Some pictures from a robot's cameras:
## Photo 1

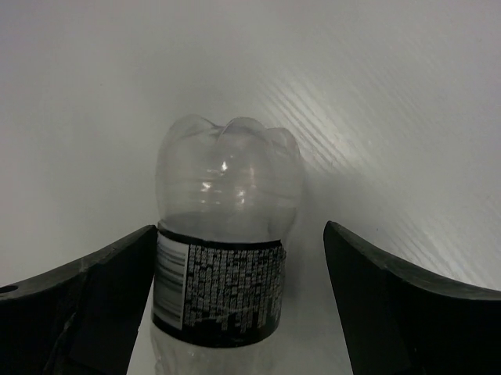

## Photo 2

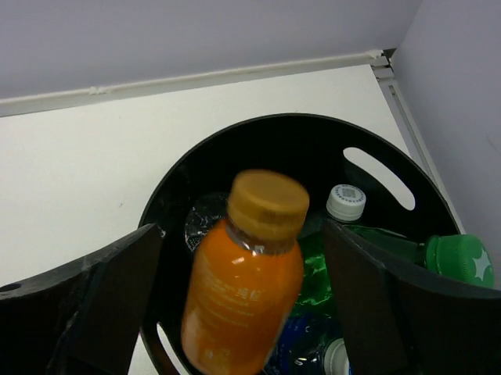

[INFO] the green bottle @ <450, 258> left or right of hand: Right.
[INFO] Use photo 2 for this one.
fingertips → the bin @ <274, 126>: 10 centimetres.
